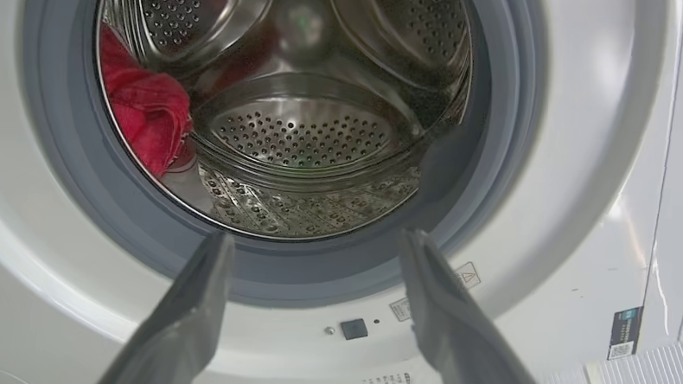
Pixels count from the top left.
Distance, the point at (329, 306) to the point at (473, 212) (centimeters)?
15.3 cm
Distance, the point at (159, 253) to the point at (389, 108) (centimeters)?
45.7 cm
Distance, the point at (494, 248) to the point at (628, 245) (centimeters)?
10.0 cm
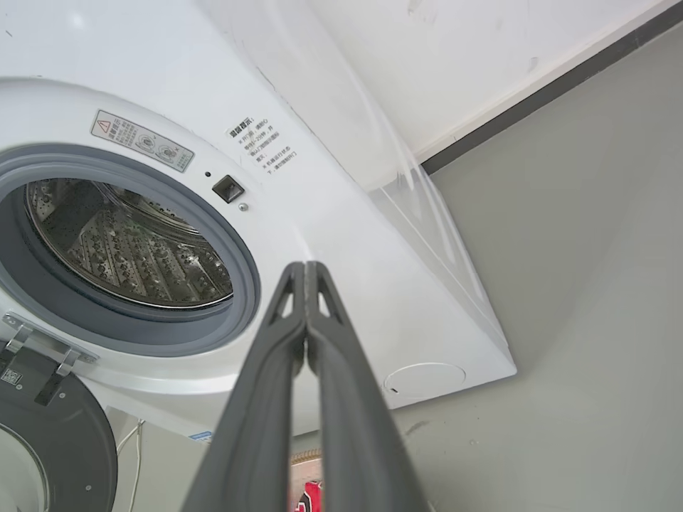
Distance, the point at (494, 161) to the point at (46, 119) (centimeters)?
85.4 cm
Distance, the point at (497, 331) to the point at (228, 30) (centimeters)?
52.2 cm
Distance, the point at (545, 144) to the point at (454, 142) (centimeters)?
20.5 cm
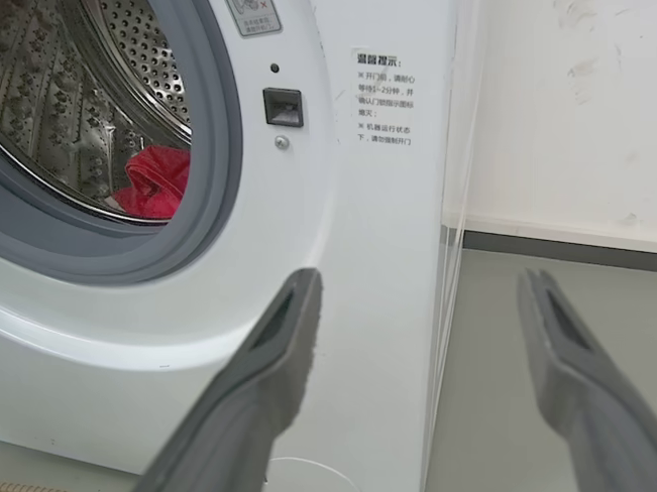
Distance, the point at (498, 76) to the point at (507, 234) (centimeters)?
30.8 cm
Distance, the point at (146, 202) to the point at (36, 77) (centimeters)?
25.1 cm
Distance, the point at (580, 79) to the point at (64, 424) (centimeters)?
84.9 cm
